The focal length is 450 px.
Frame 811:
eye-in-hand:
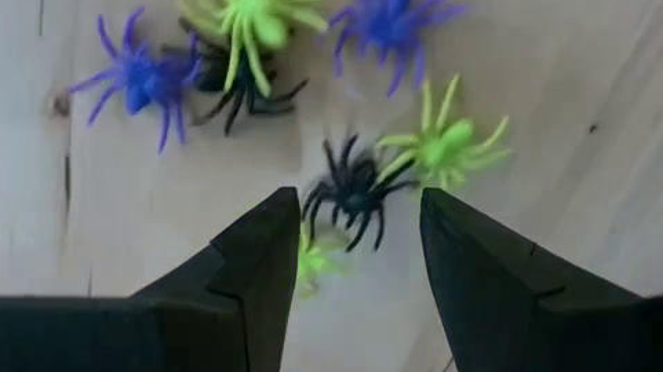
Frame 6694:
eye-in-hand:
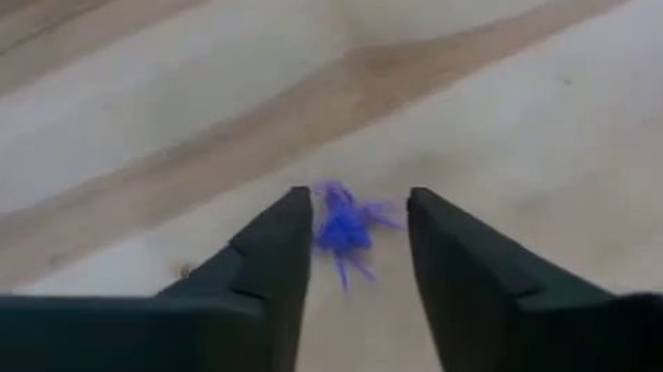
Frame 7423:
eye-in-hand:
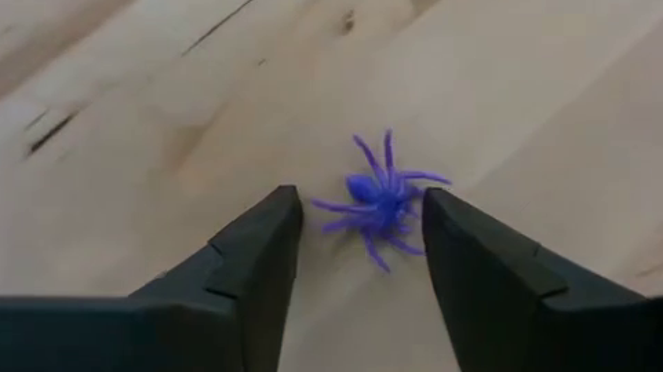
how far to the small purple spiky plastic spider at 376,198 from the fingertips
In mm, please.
4 millimeters
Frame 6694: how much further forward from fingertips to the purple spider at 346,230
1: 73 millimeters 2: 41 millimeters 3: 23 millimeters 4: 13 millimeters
3
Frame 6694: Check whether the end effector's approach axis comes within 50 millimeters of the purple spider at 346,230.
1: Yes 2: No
1
